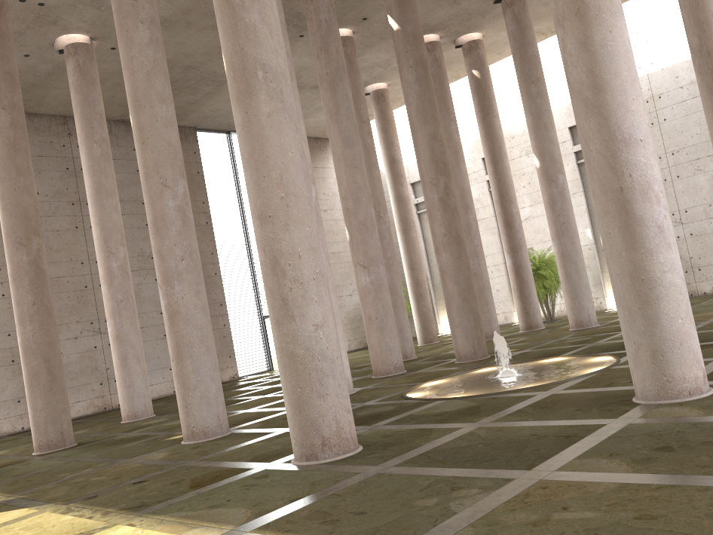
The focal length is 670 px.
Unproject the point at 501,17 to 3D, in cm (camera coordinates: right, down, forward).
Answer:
(487, -839, 2233)

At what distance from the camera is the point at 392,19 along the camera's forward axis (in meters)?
17.0

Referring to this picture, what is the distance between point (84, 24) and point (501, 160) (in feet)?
44.6

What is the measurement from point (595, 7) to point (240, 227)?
22410 millimetres

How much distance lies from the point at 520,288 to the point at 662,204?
15255 millimetres

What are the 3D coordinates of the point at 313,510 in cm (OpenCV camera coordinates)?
(-38, 213, 588)

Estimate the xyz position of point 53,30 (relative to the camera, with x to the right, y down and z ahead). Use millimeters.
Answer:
(-8032, -6276, 17696)

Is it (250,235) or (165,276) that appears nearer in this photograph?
(165,276)

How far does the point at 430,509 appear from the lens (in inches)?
207

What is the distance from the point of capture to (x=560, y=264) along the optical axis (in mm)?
19784

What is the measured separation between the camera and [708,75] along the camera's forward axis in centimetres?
1046

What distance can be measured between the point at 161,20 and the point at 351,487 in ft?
51.5

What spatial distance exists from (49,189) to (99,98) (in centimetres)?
612

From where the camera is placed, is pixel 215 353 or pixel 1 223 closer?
pixel 215 353

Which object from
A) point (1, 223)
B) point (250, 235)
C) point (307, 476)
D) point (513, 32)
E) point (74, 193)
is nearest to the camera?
point (307, 476)

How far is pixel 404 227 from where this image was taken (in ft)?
85.9

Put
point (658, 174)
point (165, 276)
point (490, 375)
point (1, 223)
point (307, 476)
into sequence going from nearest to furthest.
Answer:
1. point (307, 476)
2. point (658, 174)
3. point (165, 276)
4. point (490, 375)
5. point (1, 223)

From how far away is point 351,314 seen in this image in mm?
32045

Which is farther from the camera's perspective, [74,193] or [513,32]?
[74,193]

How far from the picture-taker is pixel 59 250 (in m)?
22.8

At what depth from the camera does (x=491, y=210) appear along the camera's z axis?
2915 cm

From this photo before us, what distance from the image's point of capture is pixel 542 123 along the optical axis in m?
19.9

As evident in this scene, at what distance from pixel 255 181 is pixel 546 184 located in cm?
1367
